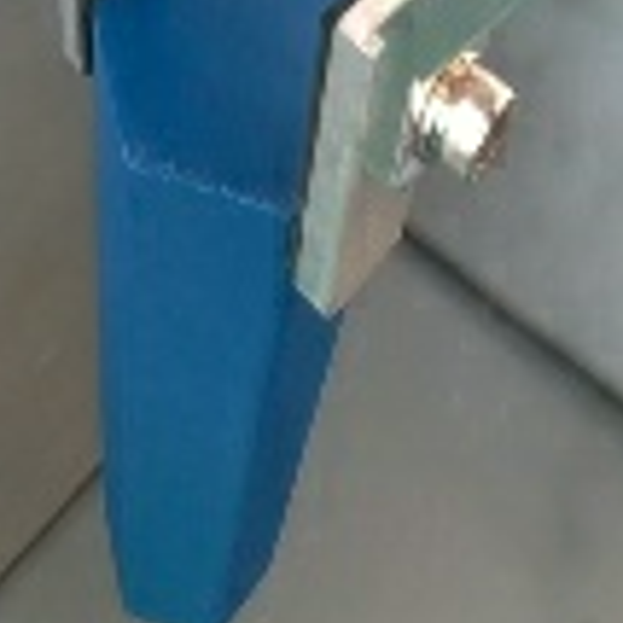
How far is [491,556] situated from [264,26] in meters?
0.341

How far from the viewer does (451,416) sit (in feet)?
1.611

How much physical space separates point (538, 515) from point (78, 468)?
8.87 inches

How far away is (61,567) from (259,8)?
31.5 centimetres

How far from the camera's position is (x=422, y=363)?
1.656ft

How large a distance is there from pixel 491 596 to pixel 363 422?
0.089 metres

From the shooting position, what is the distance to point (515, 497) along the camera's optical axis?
47.2 centimetres

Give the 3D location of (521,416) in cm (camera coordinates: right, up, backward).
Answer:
(10.6, -4.1, -49.7)

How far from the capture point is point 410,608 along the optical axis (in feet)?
1.428

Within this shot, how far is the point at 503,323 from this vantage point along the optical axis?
0.525m

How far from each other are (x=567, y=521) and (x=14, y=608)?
0.882 ft

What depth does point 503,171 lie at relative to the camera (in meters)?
0.519

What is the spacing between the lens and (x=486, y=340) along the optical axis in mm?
519

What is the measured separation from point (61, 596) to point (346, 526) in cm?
13.9

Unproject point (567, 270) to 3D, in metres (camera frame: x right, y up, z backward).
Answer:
(0.132, 0.016, -0.506)

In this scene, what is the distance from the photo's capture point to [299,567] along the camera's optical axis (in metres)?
0.437

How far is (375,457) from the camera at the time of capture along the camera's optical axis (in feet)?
1.551

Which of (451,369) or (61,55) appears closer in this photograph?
(61,55)

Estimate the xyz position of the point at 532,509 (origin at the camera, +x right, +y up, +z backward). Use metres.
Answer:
(0.106, -0.073, -0.470)
